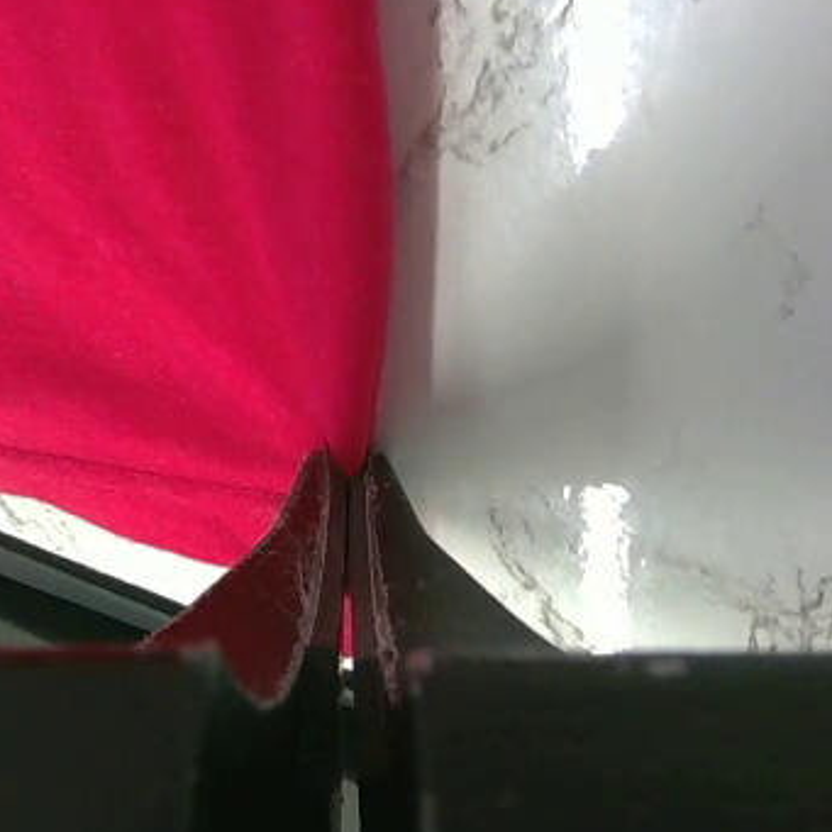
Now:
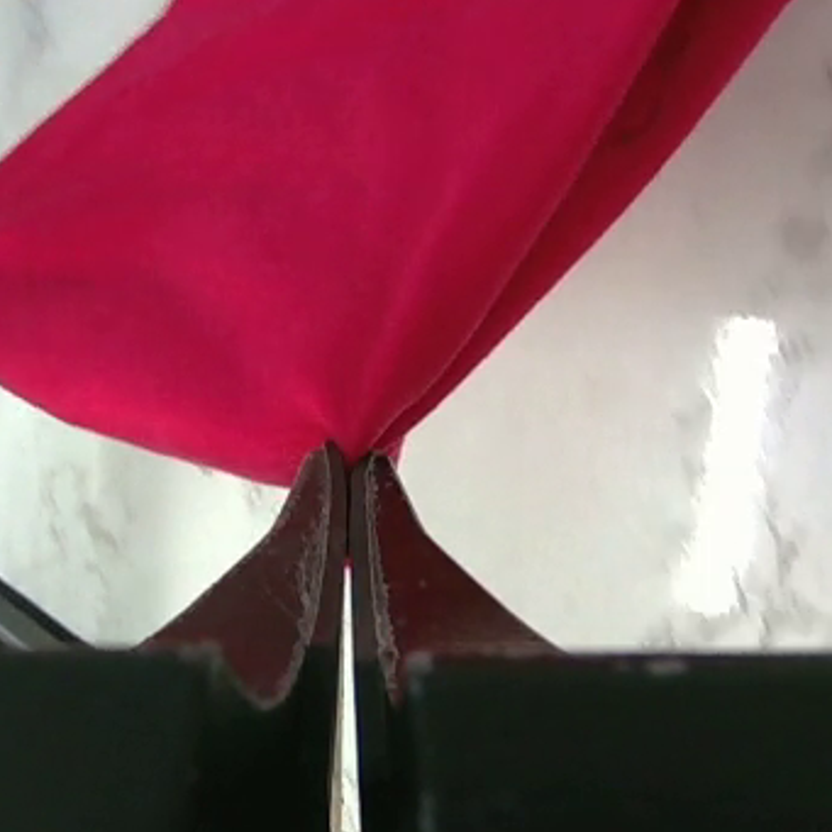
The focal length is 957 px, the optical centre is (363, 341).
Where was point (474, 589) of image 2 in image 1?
on the gripper
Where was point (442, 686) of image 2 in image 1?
on the gripper
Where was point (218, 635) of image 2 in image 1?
on the gripper
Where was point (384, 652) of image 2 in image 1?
on the gripper
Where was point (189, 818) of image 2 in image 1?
on the gripper
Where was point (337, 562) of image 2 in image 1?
on the gripper
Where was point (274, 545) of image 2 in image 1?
on the gripper
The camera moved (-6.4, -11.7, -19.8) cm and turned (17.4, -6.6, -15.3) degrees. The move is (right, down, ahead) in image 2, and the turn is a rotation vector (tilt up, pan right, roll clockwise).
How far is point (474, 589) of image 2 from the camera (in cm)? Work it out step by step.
In image 1: it moves with the camera, so can't triangulate
Depth ≈ 9.2 cm
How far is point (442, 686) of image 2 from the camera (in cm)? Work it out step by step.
In image 1: it moves with the camera, so can't triangulate
Depth ≈ 3.4 cm
